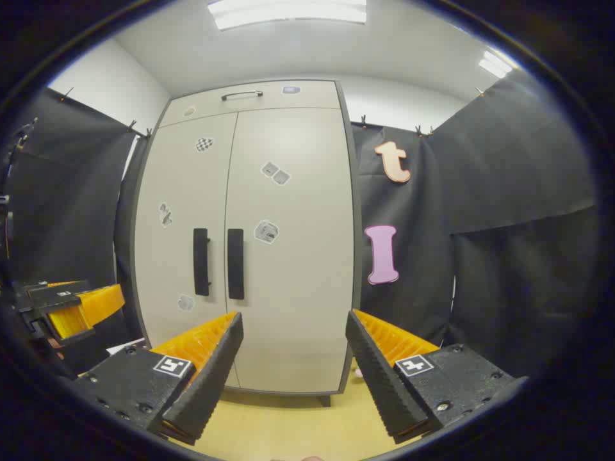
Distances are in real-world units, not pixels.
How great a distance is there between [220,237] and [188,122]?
37.9 cm

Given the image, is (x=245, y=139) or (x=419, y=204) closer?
(x=245, y=139)

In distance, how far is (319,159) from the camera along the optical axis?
15.83 inches

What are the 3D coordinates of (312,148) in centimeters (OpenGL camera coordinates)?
(1.3, 19.9, -40.6)

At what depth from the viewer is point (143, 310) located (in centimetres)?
35.5

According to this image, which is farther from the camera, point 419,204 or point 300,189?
point 419,204

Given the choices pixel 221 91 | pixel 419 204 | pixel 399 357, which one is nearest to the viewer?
pixel 399 357

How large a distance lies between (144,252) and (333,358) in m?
0.509

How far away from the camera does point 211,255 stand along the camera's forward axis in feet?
1.249

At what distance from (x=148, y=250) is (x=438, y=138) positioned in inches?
57.90

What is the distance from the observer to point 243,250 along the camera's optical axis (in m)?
0.348

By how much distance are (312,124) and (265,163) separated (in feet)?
0.512

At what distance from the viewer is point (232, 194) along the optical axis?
1.284 feet

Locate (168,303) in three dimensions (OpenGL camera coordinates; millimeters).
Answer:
(-318, -192, -365)

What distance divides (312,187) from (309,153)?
8.8 cm

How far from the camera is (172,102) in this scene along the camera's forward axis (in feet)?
1.391

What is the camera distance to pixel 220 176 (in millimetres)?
397

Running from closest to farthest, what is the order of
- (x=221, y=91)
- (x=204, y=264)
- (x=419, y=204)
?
1. (x=204, y=264)
2. (x=221, y=91)
3. (x=419, y=204)

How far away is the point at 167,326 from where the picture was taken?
1.179ft

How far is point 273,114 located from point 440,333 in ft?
4.653

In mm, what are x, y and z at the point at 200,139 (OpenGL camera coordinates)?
(-255, 255, -407)

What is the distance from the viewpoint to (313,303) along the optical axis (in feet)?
1.213

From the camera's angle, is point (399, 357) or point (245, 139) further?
point (245, 139)
